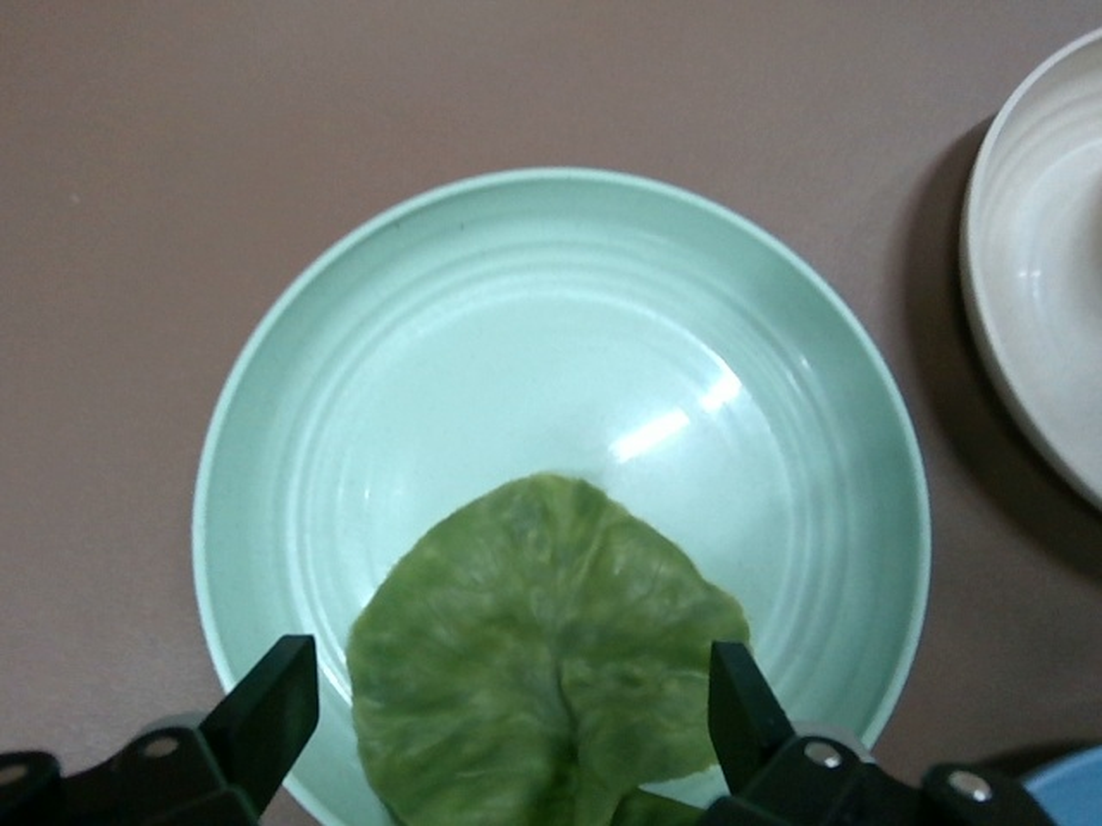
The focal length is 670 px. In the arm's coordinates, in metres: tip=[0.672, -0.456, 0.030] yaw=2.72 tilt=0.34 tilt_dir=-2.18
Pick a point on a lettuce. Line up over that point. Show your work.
Lettuce: pixel (543, 661)
Spot straight below the gripper: (514, 662)
Error right in the picture ≈ 0.009 m
Error up in the picture ≈ 0.001 m
Picture right, in the arm's axes = (cos(yaw), sin(yaw)) = (cos(2.72), sin(2.72)) = (-0.912, 0.409)
Picture up, in the arm's axes = (-sin(yaw), cos(yaw)) = (-0.409, -0.912)
Move = error right × picture right + error up × picture up = 0.009 × (-0.912, 0.409) + 0.001 × (-0.409, -0.912) = (-0.009, 0.003) m
Target = tip + move = (0.672, -0.456) + (-0.009, 0.003) = (0.663, -0.453) m
Distance to move = √((-0.009)² + 0.003²) = 0.009 m
Lined up already (within 0.02 m)? 0.009 < 0.02, so yes
